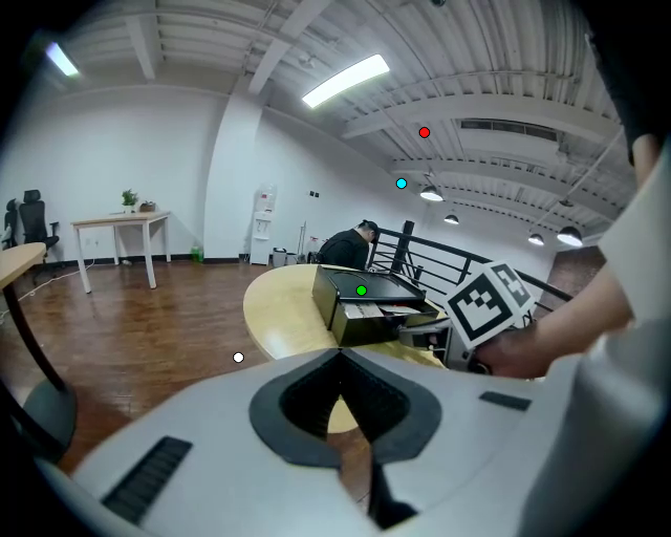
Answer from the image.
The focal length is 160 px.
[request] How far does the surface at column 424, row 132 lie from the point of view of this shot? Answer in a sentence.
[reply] Relative to the camera, the surface at column 424, row 132 sits at a depth of 7.0 ft.
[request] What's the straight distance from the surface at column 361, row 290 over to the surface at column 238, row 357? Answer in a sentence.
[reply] The actual distance between the surface at column 361, row 290 and the surface at column 238, row 357 is close to 3.3 ft.
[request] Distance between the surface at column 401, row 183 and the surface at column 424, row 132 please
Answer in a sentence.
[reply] As the crow flies, the surface at column 401, row 183 to the surface at column 424, row 132 is 7.0 ft.
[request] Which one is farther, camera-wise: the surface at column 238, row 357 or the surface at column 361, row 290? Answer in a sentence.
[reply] Of the pair the surface at column 238, row 357 and the surface at column 361, row 290, the one farther out is the surface at column 238, row 357.
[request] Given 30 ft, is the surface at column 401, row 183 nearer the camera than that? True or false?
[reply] true
